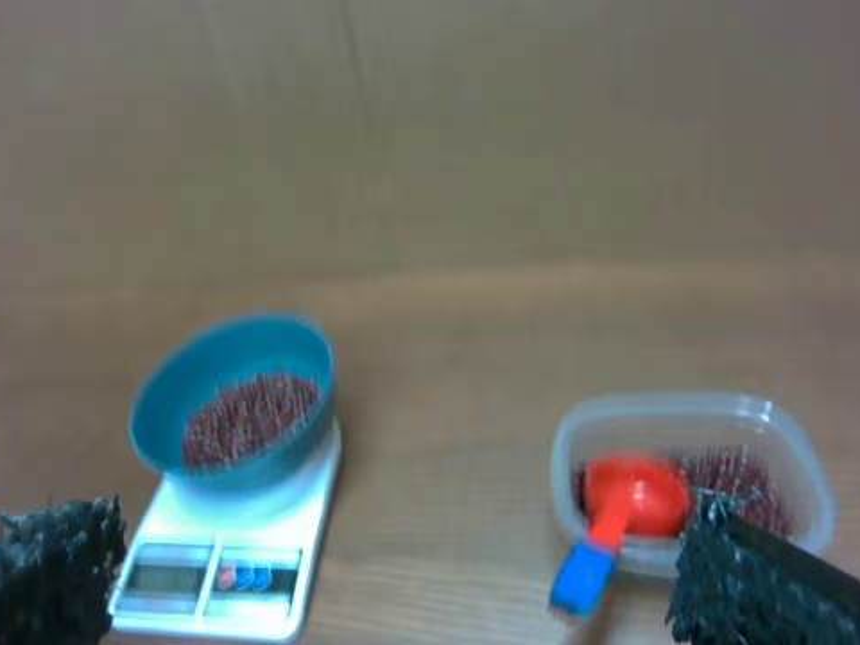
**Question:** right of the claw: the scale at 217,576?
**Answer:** No.

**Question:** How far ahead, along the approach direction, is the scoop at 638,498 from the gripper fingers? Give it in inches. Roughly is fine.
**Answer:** The scoop at 638,498: 9 inches.

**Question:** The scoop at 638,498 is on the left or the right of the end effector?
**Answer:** Right.

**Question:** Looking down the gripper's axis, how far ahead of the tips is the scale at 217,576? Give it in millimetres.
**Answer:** Approx. 241 millimetres.

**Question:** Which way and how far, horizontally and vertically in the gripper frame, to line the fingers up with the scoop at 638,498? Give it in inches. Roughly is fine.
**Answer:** Shift 6 inches right and 8 inches down.

